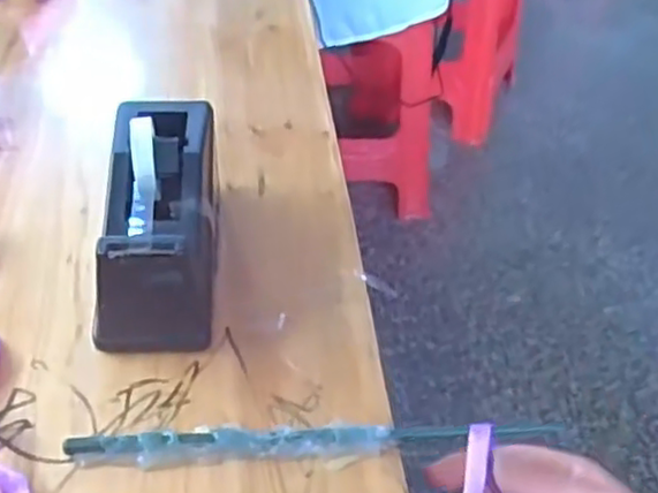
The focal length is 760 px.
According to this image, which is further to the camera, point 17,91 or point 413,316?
point 413,316

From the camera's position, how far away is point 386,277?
1518 millimetres

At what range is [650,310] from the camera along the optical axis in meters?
1.469

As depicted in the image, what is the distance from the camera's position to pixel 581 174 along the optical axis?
5.990 feet

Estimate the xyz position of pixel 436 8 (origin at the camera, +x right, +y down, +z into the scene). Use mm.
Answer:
(189, -419, 1347)

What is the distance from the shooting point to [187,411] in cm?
37.4

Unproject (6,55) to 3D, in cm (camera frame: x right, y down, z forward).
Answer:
(-27.3, -16.2, 64.5)

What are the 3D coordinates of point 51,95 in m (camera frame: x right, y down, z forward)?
(-0.218, -0.119, 0.597)

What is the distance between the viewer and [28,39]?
0.666 metres

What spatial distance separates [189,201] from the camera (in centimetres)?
41.3

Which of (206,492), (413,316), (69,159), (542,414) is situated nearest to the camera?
(206,492)

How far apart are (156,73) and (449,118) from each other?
1316 mm

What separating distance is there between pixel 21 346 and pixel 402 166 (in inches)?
49.48

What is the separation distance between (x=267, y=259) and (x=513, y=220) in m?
1.283

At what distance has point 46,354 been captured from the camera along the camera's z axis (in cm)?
39.9

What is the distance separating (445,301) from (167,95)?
0.958 metres

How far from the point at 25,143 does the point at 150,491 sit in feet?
1.005

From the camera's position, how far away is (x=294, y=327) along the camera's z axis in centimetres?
42.3

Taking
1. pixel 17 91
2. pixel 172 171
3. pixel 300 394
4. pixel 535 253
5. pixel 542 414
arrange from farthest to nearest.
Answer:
pixel 535 253, pixel 542 414, pixel 17 91, pixel 172 171, pixel 300 394

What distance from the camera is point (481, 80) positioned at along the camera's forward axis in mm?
1814

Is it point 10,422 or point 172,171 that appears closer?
point 10,422

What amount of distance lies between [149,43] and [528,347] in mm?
960
